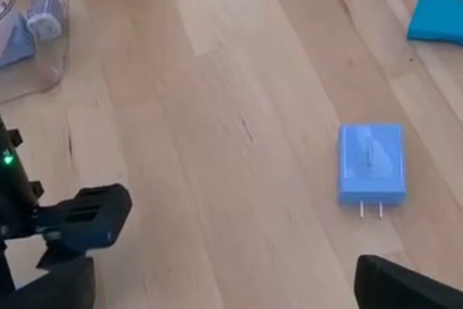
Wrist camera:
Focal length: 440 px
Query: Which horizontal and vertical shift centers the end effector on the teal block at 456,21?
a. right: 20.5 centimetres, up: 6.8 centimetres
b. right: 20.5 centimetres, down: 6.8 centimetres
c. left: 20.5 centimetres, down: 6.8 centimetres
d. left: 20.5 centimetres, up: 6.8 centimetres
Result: a. right: 20.5 centimetres, up: 6.8 centimetres
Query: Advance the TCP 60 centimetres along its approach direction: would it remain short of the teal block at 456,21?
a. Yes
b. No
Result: b. No
